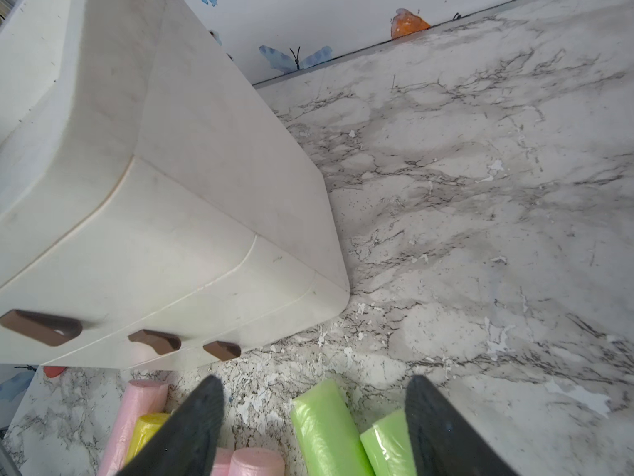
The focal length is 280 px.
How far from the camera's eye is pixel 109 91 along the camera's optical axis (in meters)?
0.106

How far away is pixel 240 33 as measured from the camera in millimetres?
500

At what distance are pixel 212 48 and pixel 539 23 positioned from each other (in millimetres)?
361

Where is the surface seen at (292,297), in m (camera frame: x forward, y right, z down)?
(0.232, -0.021, 0.046)

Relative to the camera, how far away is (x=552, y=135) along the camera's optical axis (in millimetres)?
271

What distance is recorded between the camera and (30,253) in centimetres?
11.9

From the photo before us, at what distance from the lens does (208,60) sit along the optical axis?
0.184 meters

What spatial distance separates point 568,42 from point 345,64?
0.887 ft

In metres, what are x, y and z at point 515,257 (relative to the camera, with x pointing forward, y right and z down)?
(0.249, 0.171, 0.015)

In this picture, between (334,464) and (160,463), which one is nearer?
(160,463)

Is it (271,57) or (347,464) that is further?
(271,57)

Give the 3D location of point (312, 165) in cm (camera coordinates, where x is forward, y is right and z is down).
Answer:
(32.8, -0.5, -8.0)

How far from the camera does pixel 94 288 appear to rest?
0.152 metres

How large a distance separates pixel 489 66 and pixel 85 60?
386 mm

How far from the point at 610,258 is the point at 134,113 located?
32.5cm

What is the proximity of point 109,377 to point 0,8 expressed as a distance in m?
0.675

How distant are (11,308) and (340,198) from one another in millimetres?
299

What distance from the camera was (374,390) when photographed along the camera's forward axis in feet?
0.852

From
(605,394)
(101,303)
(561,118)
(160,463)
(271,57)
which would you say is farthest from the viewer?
(271,57)

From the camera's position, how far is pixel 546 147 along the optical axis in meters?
0.270

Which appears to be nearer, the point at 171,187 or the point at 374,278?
the point at 171,187

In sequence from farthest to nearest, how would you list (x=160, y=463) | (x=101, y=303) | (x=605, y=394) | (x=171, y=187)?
(x=605, y=394) → (x=101, y=303) → (x=171, y=187) → (x=160, y=463)

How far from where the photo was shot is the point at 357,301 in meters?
0.297
